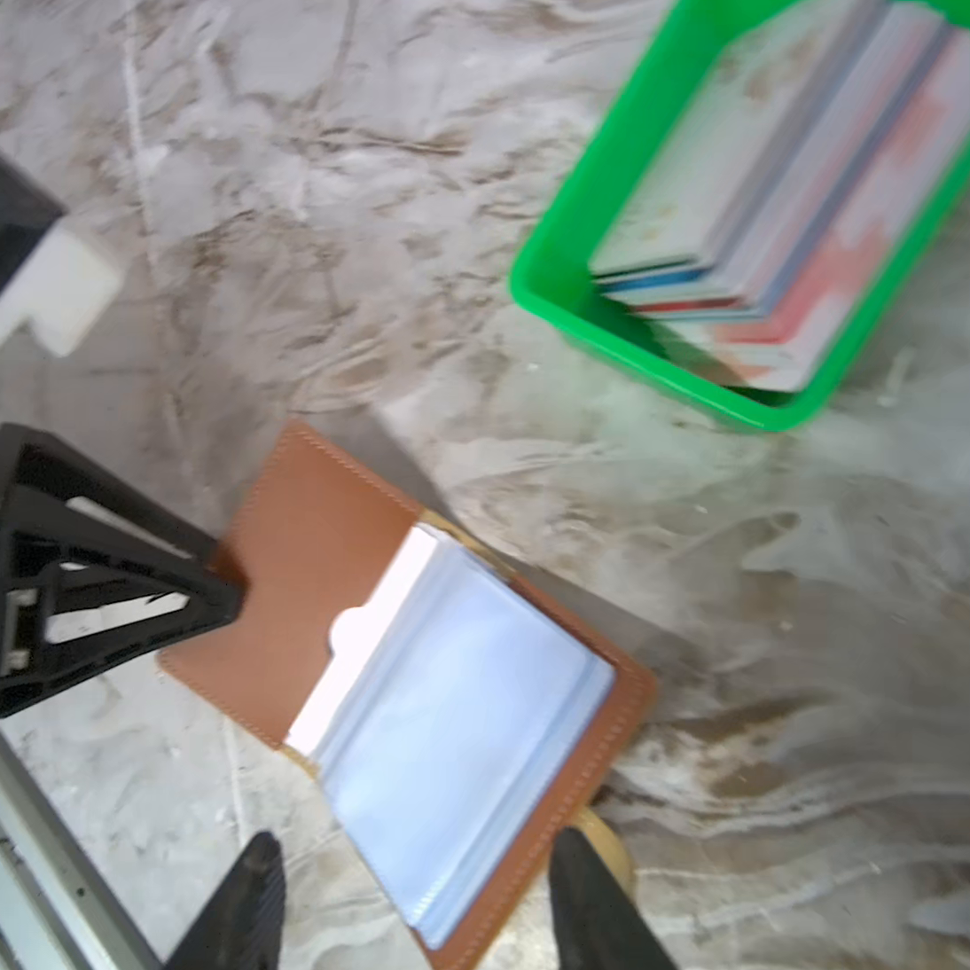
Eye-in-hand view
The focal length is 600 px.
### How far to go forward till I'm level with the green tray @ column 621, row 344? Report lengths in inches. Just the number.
4.4

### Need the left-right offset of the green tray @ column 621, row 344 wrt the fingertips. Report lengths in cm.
right 6.1

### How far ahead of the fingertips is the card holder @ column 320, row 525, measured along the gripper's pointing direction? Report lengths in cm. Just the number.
13.7

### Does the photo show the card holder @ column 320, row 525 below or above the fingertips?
above

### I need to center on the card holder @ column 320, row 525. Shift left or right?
left

